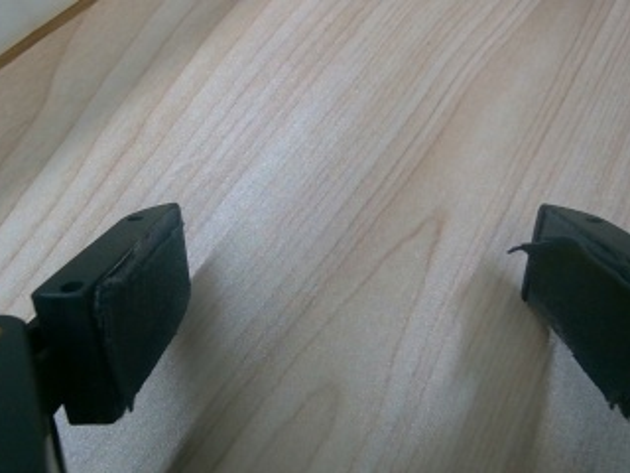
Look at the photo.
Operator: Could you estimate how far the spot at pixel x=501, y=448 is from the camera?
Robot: 8.6 cm
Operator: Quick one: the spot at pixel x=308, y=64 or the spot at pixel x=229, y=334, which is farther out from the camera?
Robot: The spot at pixel x=308, y=64
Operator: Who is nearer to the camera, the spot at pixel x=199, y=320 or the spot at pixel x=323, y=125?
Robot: The spot at pixel x=199, y=320
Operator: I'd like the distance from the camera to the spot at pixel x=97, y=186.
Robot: 11.4 cm
